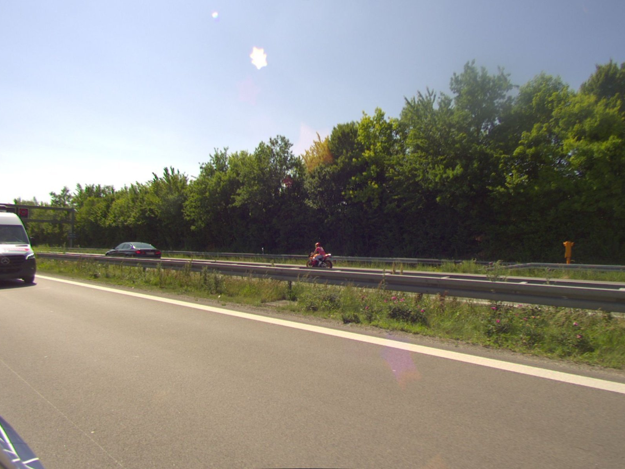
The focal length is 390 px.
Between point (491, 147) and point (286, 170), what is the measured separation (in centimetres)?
1994

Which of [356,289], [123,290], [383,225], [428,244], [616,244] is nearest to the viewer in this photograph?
[356,289]

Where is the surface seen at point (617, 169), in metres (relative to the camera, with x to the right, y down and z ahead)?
(17.39, -3.62, 22.43)

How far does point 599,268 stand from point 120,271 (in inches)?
916

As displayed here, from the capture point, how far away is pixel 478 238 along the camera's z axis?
3058 centimetres

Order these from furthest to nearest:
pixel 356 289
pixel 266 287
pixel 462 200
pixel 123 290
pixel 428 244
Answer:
pixel 428 244
pixel 462 200
pixel 123 290
pixel 266 287
pixel 356 289

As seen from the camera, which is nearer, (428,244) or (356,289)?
(356,289)

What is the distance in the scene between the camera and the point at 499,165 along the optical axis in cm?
2629

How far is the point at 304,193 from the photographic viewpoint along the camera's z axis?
38.1 metres

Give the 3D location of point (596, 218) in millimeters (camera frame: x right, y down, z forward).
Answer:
(17196, -939, 23819)

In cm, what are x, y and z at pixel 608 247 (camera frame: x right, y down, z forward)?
(1756, 77, 2335)

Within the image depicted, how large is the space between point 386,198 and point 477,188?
701 cm

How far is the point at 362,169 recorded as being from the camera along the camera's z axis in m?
35.2

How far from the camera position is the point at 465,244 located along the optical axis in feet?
95.3

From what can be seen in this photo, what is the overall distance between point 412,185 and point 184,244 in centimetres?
3532

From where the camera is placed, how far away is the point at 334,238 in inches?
1502

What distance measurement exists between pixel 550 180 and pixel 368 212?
49.6 feet

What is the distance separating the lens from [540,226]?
82.8 ft

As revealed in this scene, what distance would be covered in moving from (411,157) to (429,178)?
340 centimetres

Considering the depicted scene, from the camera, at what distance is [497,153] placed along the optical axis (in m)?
27.0

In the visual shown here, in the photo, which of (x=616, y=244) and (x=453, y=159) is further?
(x=453, y=159)

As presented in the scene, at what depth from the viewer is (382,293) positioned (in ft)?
26.6

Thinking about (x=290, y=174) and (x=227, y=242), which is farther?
(x=227, y=242)
